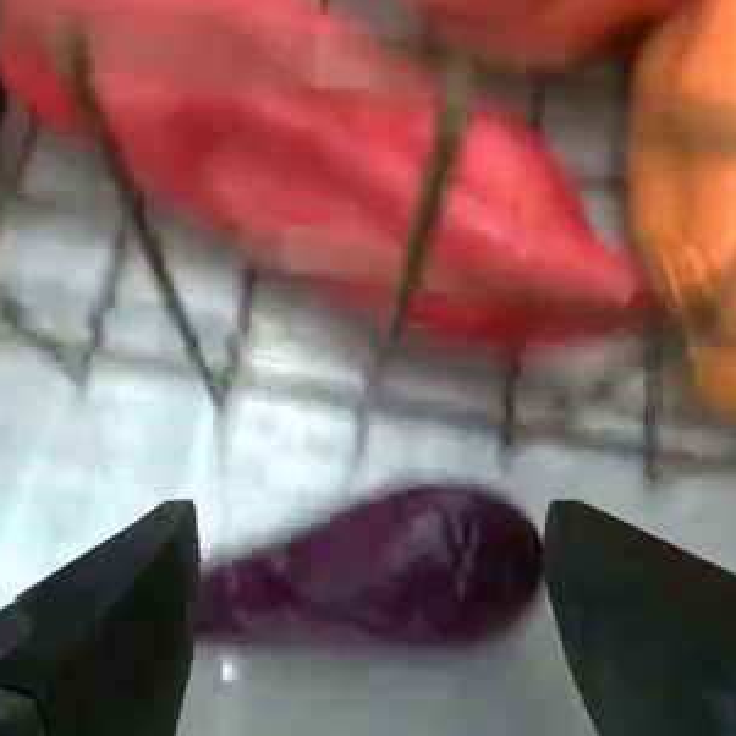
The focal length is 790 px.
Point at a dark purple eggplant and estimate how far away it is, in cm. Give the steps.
Position in the image: (414, 570)
Opposite edges: (369, 500), (369, 641)
Size in pixels = 641 - 500 = 141 px
Physical size ≈ 2.0 cm
Depth = focal length · physical size / size in pixels = 790 · 2.0 / 141 = 11.2 cm
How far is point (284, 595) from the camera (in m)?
0.112
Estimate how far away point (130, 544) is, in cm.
9.1
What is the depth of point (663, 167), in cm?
14.1
